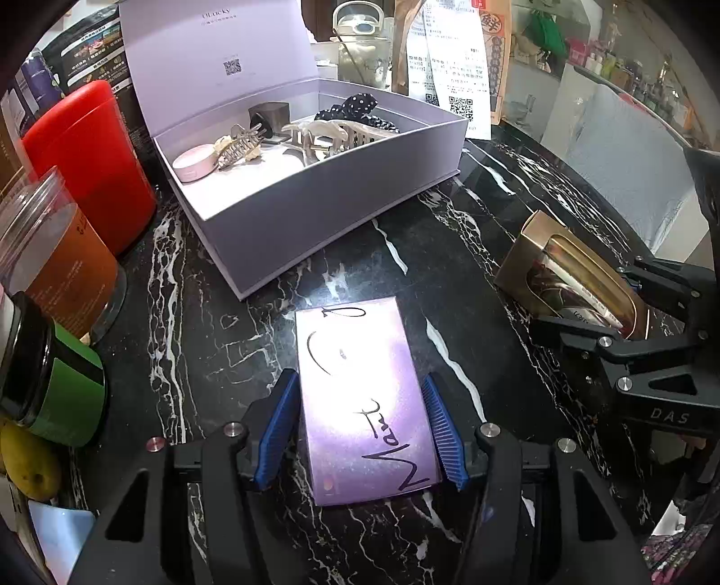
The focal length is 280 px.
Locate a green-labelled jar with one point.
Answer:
[59, 383]

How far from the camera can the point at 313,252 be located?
6.61 inches

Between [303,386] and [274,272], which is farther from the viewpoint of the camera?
[274,272]

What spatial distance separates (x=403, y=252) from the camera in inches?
6.73

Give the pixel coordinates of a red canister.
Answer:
(90, 163)

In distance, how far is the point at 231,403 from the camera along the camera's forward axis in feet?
0.387

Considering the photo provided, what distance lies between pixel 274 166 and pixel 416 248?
15.6cm

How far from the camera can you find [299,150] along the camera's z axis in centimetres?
22.5

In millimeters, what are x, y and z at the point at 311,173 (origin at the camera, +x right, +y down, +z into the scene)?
(-24, -66, 126)

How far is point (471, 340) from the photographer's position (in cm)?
13.8

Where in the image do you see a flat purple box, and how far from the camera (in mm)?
[360,405], 105 mm

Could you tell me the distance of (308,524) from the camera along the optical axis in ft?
0.293

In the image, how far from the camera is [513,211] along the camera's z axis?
0.665 feet

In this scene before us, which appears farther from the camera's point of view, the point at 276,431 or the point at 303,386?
the point at 303,386

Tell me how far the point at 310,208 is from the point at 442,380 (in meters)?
0.109

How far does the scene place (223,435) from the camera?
0.072m

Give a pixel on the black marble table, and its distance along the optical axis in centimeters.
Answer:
(427, 252), 17.2 centimeters

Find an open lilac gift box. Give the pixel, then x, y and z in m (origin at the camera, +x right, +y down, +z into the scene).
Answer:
(314, 193), at (-0.023, -0.059, 0.138)

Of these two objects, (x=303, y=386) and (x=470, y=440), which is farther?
(x=303, y=386)

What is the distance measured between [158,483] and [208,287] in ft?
0.426

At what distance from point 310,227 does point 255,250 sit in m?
0.035

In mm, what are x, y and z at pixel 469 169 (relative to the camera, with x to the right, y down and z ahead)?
(111, -136, 237)
